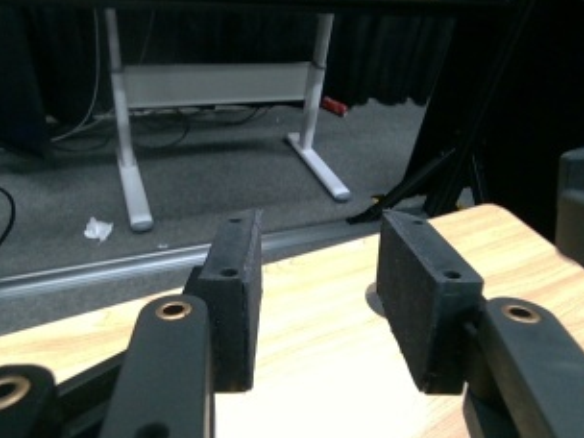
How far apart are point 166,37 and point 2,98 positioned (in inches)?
24.83

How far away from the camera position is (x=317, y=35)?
61.26 inches

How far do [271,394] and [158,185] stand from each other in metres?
1.32

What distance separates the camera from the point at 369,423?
12.34 inches

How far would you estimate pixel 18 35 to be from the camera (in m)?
1.10

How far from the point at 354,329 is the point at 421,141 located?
1.26m

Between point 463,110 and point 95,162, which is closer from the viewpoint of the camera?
point 463,110

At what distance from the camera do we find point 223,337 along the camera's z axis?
76 mm

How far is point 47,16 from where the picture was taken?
146.9 cm

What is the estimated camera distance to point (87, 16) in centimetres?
150.8

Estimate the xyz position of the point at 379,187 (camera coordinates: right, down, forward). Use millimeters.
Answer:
(360, -131, 1735)

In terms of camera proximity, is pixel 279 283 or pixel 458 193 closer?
pixel 279 283

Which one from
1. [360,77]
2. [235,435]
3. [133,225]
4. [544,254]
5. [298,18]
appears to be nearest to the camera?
[235,435]

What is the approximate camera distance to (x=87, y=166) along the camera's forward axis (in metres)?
1.56

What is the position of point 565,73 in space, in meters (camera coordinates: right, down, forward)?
(0.770, -0.408, 1.188)

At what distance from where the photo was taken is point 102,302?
1093mm

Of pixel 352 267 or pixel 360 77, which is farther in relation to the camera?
pixel 360 77

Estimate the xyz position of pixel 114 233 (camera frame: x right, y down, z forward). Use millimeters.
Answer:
(-561, 46, 1298)

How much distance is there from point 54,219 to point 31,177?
27.6 cm

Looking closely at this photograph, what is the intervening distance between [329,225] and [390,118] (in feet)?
3.50

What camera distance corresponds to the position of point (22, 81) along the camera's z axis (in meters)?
1.17

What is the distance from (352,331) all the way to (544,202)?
44.27 inches

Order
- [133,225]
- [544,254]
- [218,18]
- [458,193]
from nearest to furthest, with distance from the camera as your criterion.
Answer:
1. [544,254]
2. [133,225]
3. [458,193]
4. [218,18]
